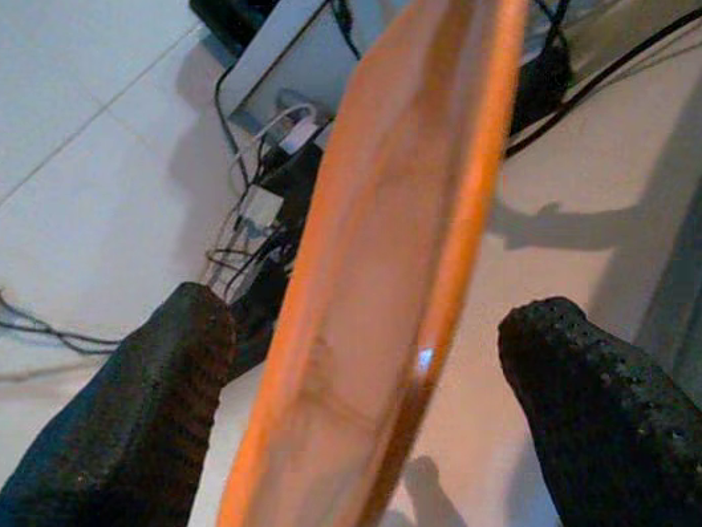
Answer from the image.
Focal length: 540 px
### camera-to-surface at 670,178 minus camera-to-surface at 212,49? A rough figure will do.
approx. -22 inches

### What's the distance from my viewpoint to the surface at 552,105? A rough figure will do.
approx. 18 inches

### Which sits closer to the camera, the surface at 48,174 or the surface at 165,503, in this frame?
the surface at 165,503

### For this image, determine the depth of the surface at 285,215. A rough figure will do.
approx. 28 inches

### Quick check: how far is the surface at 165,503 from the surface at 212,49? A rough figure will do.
approx. 35 inches

